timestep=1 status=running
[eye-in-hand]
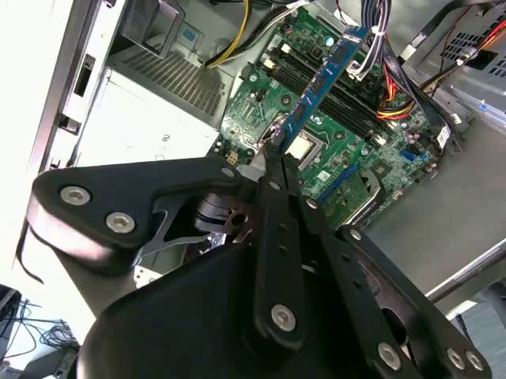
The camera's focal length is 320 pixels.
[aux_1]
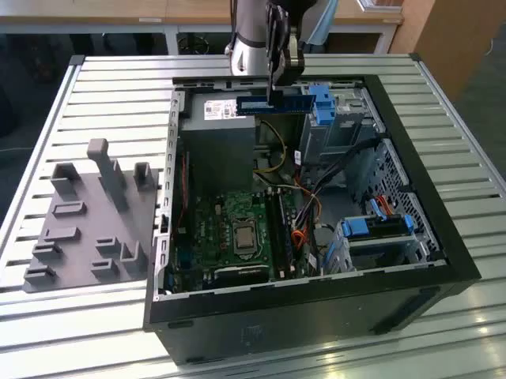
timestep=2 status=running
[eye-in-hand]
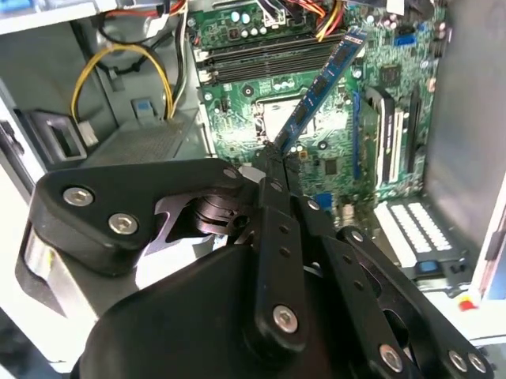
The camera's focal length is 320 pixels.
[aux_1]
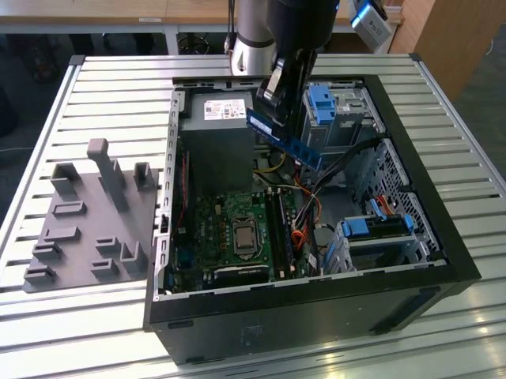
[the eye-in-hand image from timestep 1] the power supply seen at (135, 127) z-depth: 21 cm
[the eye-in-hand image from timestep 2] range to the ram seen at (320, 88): 16 cm
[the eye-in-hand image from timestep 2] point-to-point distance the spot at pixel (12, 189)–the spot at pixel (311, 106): 21 cm
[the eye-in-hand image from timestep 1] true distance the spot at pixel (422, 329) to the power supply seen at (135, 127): 19 cm
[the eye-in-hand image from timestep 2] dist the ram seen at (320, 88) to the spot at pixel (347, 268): 10 cm
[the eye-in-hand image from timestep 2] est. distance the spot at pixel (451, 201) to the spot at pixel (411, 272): 10 cm
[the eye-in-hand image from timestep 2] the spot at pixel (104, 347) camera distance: 5 cm
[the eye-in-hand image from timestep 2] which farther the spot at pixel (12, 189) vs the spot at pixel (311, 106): The spot at pixel (12, 189)
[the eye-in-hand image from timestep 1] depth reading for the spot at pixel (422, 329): 9 cm
